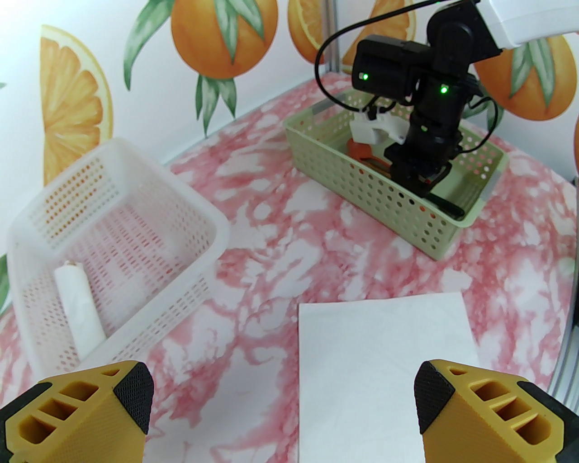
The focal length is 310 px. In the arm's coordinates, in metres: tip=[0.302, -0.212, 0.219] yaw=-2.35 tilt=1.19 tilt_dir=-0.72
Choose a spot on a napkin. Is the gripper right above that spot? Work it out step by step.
Napkin: at (363, 352)
Going straight down, the gripper lands at: (300, 422)
Error right in the image ≈ 0.068 m
Error up in the image ≈ 0.067 m
Image right, in the arm's axes = (cos(yaw), sin(yaw)) = (cos(-2.35), sin(-2.35)) = (-0.703, -0.711)
Image up, in the arm's axes = (-sin(yaw), cos(yaw)) = (0.711, -0.703)
Move = error right × image right + error up × image up = 0.068 × (-0.703, -0.711) + 0.067 × (0.711, -0.703) = (0.000, -0.095) m
New position = tip + move = (0.302, -0.212) + (0.000, -0.095) = (0.302, -0.307) m
Length of the move = √(0.000² + (-0.095)²) = 0.095 m
Lined up (within 0.02 m)? 0.095 ≥ 0.02, so no
